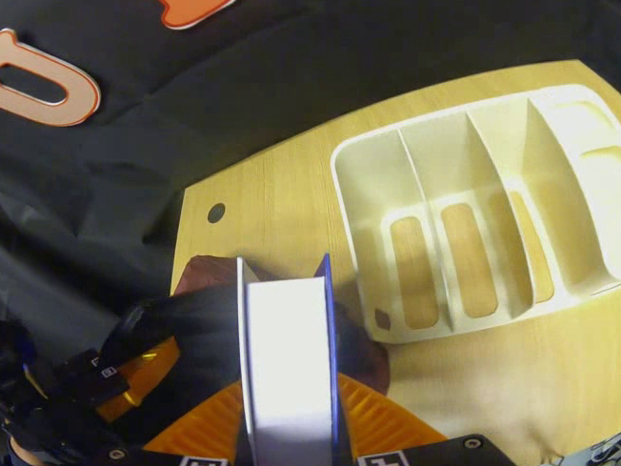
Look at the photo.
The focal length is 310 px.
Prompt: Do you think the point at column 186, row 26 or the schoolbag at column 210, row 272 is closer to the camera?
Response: It's the point at column 186, row 26.

